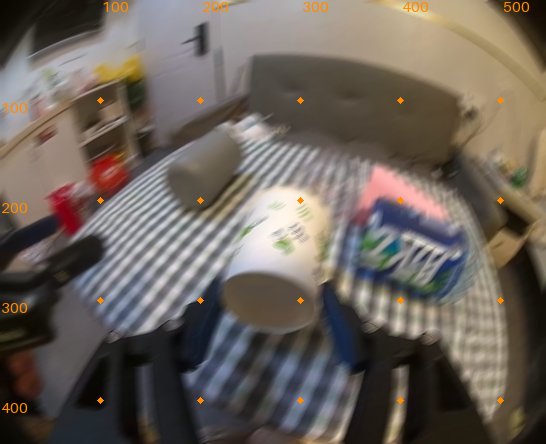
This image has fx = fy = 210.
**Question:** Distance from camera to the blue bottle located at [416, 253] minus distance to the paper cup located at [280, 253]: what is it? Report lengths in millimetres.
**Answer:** 28

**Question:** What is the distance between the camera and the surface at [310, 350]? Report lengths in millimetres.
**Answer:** 132

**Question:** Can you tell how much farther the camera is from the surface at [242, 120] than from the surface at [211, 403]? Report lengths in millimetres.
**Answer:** 901

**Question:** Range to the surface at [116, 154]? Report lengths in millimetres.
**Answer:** 1313

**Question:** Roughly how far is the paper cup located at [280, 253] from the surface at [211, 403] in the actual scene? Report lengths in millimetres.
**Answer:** 114

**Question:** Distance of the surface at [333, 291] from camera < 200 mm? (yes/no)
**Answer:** Yes.

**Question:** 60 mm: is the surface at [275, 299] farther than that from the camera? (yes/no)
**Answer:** Yes.

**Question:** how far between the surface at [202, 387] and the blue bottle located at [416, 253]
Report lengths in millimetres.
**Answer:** 181

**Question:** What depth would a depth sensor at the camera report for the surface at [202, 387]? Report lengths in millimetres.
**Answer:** 109

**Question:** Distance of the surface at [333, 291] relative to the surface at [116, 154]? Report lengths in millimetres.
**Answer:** 1918

